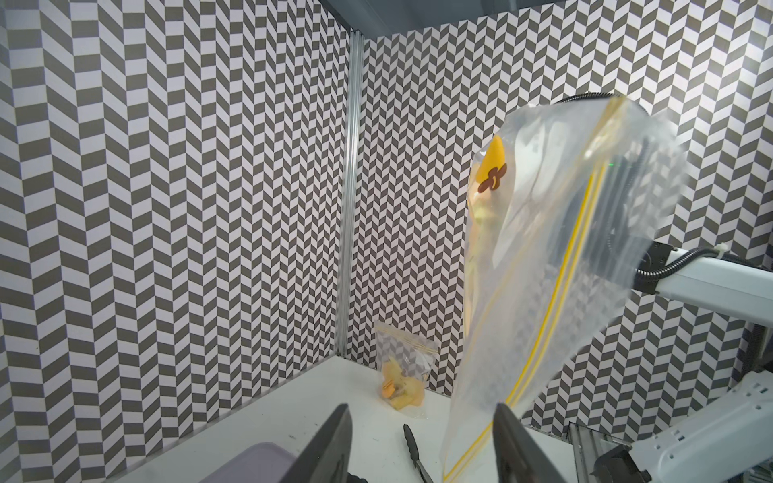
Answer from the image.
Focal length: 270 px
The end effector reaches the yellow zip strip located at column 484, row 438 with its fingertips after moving four centimetres to the right, six centimetres down and three centimetres forward.
